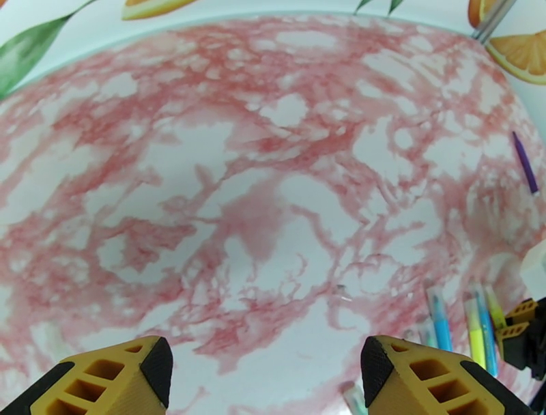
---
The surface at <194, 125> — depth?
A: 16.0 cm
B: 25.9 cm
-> B: 25.9 cm
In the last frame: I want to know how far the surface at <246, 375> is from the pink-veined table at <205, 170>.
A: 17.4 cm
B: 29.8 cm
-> A: 17.4 cm
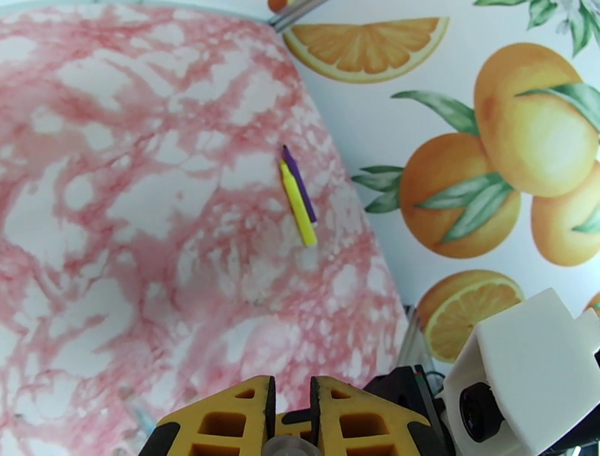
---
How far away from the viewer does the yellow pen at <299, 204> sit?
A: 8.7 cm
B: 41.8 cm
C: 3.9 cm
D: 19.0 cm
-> B: 41.8 cm
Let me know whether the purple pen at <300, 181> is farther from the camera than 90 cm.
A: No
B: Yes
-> A: No
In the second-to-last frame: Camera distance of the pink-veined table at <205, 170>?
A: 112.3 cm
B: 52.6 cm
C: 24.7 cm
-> C: 24.7 cm
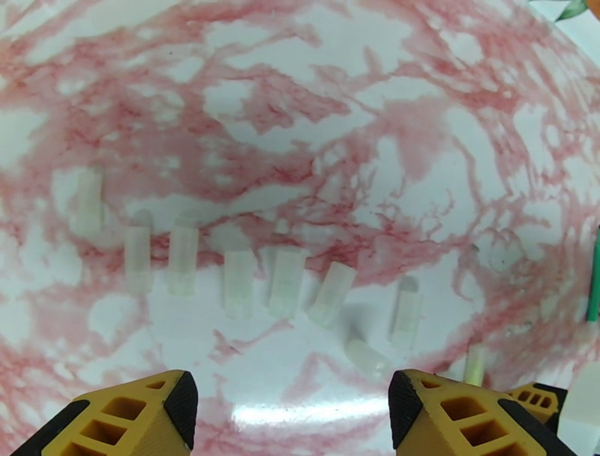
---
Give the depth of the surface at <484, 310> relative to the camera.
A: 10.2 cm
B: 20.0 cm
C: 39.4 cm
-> B: 20.0 cm
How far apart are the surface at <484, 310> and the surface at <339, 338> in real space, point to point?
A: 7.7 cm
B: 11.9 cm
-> B: 11.9 cm
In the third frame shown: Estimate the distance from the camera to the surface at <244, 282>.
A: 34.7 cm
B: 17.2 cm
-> B: 17.2 cm
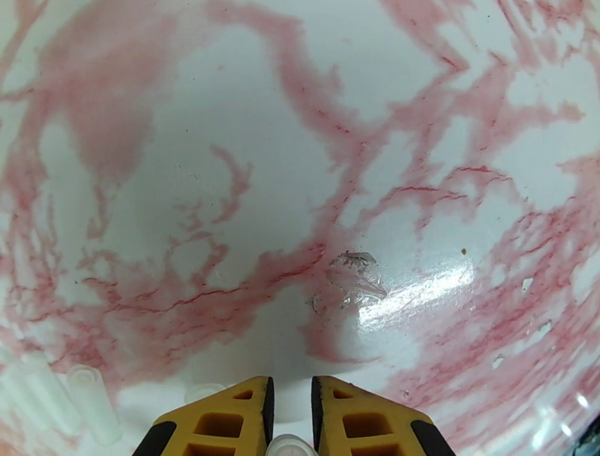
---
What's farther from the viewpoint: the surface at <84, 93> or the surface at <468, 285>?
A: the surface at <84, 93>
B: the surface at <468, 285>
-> B: the surface at <468, 285>
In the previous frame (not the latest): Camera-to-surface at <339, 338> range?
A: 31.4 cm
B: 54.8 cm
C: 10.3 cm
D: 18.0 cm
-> D: 18.0 cm
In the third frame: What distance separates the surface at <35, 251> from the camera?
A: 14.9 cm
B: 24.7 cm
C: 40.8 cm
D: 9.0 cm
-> A: 14.9 cm
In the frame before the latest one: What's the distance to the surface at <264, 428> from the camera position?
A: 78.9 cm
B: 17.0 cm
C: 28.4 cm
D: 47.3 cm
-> B: 17.0 cm
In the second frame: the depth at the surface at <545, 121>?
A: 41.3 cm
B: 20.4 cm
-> A: 41.3 cm
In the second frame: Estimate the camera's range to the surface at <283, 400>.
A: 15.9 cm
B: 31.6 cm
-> B: 31.6 cm
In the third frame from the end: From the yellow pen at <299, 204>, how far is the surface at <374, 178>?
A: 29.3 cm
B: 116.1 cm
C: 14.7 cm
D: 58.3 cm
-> A: 29.3 cm
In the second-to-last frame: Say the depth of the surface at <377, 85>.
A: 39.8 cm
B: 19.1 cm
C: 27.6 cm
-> B: 19.1 cm
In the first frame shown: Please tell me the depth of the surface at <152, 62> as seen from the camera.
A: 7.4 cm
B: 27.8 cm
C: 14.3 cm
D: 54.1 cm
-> B: 27.8 cm
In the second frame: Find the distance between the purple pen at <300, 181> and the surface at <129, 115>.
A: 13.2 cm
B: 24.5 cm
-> B: 24.5 cm
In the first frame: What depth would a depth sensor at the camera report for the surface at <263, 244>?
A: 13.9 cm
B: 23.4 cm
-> B: 23.4 cm
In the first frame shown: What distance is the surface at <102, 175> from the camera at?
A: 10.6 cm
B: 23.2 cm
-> B: 23.2 cm
